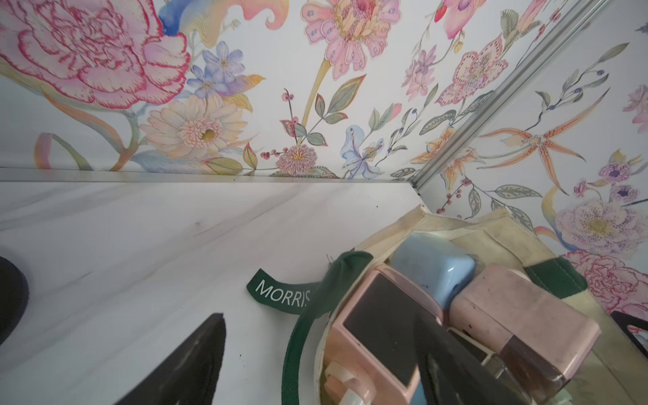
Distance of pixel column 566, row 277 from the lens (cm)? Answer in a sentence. The distance between the lens and pixel column 566, row 277 is 22.7cm.
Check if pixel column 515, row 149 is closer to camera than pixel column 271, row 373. No.
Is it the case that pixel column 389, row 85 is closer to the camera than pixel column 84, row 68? No.
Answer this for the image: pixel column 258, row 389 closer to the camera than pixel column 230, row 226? Yes.
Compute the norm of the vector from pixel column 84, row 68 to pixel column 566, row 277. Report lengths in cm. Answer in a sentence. The Euclidean distance from pixel column 84, row 68 to pixel column 566, row 277 measures 53.2cm.
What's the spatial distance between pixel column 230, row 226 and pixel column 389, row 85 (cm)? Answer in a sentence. Pixel column 230, row 226 and pixel column 389, row 85 are 36.5cm apart.
